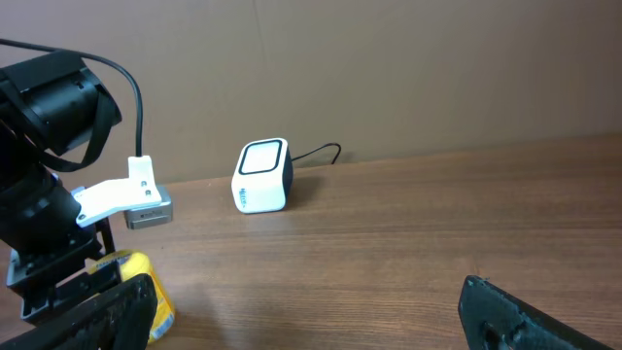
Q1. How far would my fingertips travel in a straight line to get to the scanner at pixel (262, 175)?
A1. 42.9 centimetres

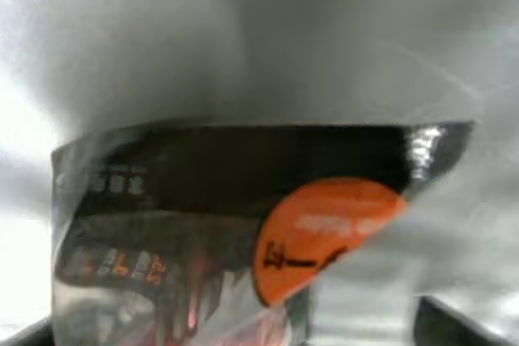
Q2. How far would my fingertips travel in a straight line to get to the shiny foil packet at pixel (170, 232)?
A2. 4.3 centimetres

